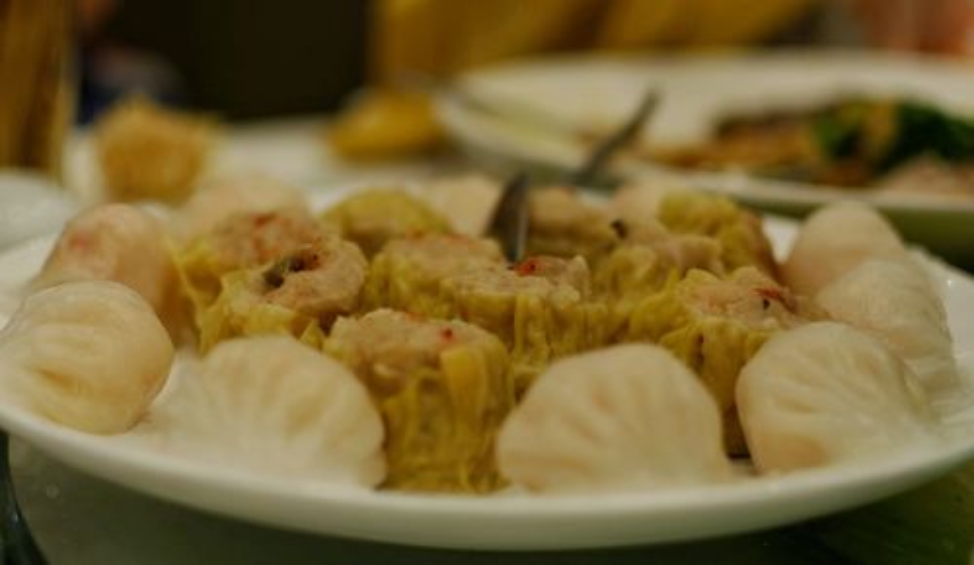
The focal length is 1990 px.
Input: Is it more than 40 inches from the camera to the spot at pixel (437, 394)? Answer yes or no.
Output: No
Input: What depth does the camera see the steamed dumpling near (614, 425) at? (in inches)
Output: 17.5 inches
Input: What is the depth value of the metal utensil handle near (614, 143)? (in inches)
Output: 30.9 inches
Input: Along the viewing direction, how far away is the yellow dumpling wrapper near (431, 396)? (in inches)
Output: 18.3 inches
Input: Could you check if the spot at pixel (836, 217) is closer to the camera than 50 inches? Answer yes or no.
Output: Yes
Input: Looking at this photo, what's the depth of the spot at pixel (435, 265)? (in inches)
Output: 21.0 inches
